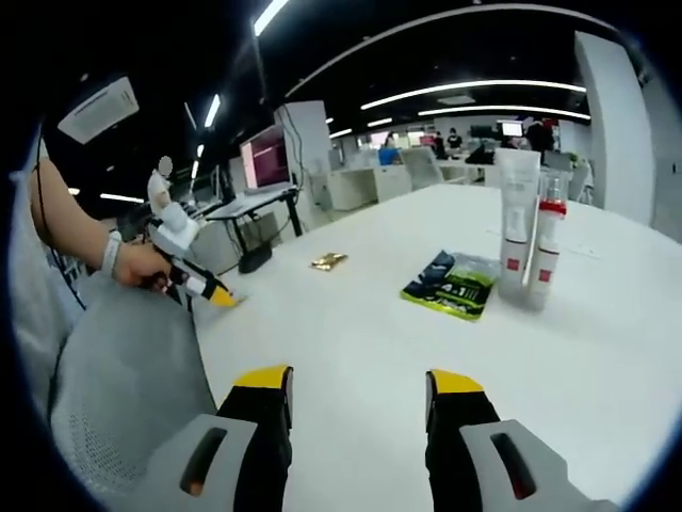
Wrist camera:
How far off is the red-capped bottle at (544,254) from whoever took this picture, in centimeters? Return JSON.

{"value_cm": 18.3}

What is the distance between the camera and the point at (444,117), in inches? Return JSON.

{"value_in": 176.4}

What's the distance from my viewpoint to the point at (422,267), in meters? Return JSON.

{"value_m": 0.361}

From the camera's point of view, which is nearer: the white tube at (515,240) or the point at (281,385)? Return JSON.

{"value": "point at (281,385)"}

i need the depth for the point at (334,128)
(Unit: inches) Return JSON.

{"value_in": 190.8}

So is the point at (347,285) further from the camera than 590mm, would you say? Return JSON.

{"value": false}

